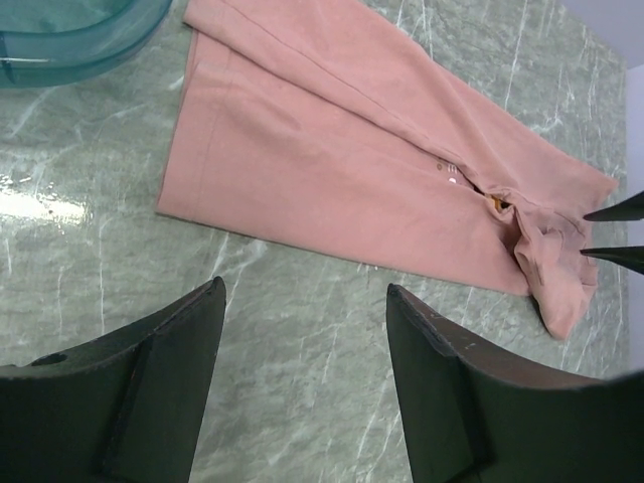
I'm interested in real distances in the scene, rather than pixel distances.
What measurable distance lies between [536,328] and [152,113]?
518 millimetres

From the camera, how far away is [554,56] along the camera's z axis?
59.1 cm

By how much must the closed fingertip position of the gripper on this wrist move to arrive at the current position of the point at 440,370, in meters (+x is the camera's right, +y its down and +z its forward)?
(0.031, 0.009, -0.066)

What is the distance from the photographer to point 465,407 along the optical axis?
0.069 m

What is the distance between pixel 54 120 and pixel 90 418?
24.2 centimetres

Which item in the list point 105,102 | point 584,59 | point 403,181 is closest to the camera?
point 105,102

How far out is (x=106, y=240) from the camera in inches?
9.98

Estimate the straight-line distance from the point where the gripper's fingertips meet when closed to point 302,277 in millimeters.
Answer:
182

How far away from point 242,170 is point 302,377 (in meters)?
0.175

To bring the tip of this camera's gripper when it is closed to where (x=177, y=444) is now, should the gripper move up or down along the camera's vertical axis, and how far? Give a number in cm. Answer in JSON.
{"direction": "down", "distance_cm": 3.5}

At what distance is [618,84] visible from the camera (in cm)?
71.7

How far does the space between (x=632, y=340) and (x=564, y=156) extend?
1.218ft

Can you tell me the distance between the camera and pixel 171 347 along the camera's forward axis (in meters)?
0.097

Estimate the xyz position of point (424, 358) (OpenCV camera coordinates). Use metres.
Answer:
(0.025, 0.028, 0.096)

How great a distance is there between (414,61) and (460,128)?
9.3 centimetres

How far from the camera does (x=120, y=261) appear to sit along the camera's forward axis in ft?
0.844

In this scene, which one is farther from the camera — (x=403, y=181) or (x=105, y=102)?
(x=403, y=181)

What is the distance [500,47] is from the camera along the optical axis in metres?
0.511

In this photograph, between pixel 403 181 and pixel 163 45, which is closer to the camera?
pixel 163 45

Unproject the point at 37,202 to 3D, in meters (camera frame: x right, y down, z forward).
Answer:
(-0.170, -0.025, 0.234)

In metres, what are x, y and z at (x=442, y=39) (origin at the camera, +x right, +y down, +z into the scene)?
(0.140, -0.234, 0.448)

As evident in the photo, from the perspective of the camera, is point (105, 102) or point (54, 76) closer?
point (54, 76)

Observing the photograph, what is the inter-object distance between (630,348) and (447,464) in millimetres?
806

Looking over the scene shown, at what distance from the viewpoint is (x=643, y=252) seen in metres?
0.412

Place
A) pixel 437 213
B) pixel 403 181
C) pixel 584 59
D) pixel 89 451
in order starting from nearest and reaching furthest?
pixel 89 451 → pixel 403 181 → pixel 437 213 → pixel 584 59

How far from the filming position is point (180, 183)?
0.909ft

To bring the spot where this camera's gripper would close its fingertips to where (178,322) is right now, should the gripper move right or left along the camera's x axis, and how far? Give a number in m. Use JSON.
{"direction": "left", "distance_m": 0.031}
